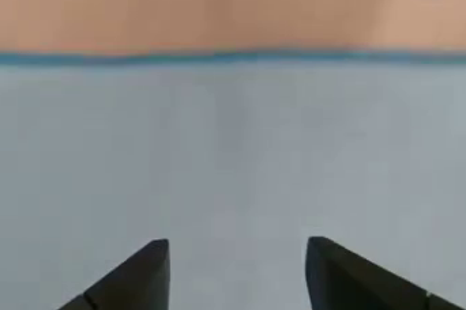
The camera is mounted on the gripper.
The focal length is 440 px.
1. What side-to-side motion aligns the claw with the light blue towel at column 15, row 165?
left 3.6 inches
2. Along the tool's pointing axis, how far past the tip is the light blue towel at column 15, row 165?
3.6 inches
